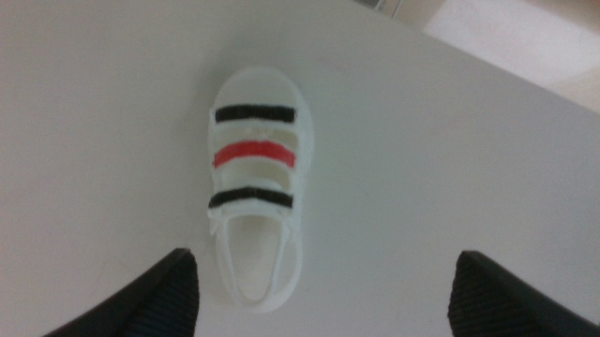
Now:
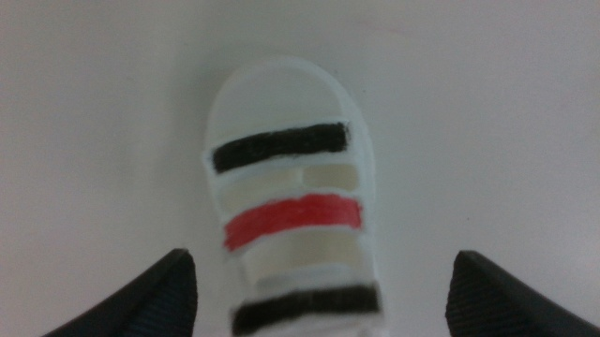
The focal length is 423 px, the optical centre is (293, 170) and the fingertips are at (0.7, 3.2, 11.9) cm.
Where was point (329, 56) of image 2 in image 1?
[298, 76]
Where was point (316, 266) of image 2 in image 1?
[263, 179]
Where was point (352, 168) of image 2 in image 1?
[295, 136]
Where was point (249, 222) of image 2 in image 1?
[229, 150]
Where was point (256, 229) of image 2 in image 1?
[232, 154]
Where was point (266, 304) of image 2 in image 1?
[229, 192]
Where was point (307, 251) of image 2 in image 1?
[259, 170]
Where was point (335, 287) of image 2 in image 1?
[270, 190]
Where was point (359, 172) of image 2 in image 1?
[299, 140]
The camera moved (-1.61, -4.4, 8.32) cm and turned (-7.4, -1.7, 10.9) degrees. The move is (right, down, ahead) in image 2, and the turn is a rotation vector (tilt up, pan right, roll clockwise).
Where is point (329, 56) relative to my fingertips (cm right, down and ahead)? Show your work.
In image 1: (298, 76)
Lens distortion: small
With the camera's turn undone = (298, 76) rotated by (7.4, 1.7, -10.9) degrees = (287, 17)
Disparity in x = 287 - 329 = -42 px
Pixels from centre = 287 - 293 = -6 px
Depth = (focal length * move right - pixels from centre * move ahead) / disparity = (423 * (-1.61) - (-6) * 8.32) / (-42) = (-681.03 - (-49.92)) / (-42) = -631.11 / (-42) = 15.0 cm
Right of the camera = (x - centre x) * depth / focal length = (329 - 293) * 15.0 / 423 = 1.3 cm
Down from the camera = (y - centre y) * depth / focal length = (56 - 170) * 15.0 / 423 = -4.0 cm
From the fingertips = (right, down, depth) - fingertips = (1.3, -4.0, 15.0) - (0.7, 3.2, 11.9) = (0.6, -7.2, 3.1) cm
Would closing now pinch that exact spot? no
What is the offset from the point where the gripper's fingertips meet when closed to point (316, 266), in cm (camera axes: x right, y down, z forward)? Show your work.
In image 1: (263, 179)
Lens distortion: small
With the camera's turn undone = (263, 179) rotated by (7.4, 1.7, -10.9) degrees = (272, 129)
Disparity in y = 129 - 266 = -137 px
Pixels from centre = 129 - 170 = -41 px
Depth = (focal length * move down - pixels from centre * move ahead) / disparity = (423 * (-4.4) - (-41) * 8.32) / (-137) = (-1861.2 - (-341.12)) / (-137) = -1520.08 / (-137) = 11.1 cm
Right of the camera = (x - centre x) * depth / focal length = (316 - 293) * 11.1 / 423 = 0.6 cm
Down from the camera = (y - centre y) * depth / focal length = (266 - 170) * 11.1 / 423 = 2.5 cm
From the fingertips = (right, down, depth) - fingertips = (0.6, 2.5, 11.1) - (0.7, 3.2, 11.9) = (-0.1, -0.7, -0.8) cm
Would closing now pinch that exact spot? yes
